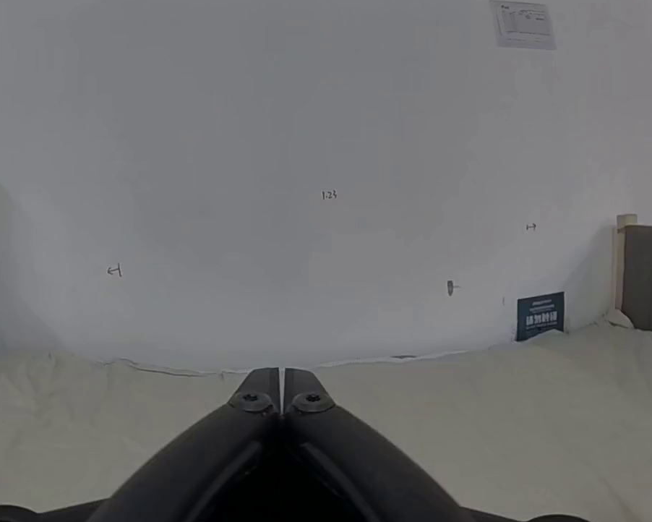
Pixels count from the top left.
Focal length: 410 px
Prompt: Please give distance of the spot at x=51, y=498 from the spot at x=129, y=48. I need it in inches. Leave out the unit.
Response: 46.3

Prompt: The spot at x=229, y=89 is how far from the camera in inches? Leave out the unit.
Response: 42.2

Prompt: Work out which of the spot at x=391, y=6 and the spot at x=51, y=498 is closer to the camera.
Response: spot at x=51, y=498

Prompt: I want to know how far the spot at x=129, y=48 is from the camera. I need it in inches. Leave out the unit.
Response: 40.6

Prompt: Work out how far the spot at x=116, y=68 is from the camera's viewpoint. I need it in inches. Leave out the unit.
Response: 40.9

Prompt: please estimate depth for the spot at x=499, y=35
I need it in inches. Leave out the unit.
Response: 42.7

Prompt: What's the z-distance of the spot at x=256, y=254 from the camera in inches? Leave out the unit.
Response: 44.8

Prompt: Roughly how far is the spot at x=499, y=35 from the spot at x=229, y=89 in the actual scene in inches? Leave out the unit.
Response: 33.6

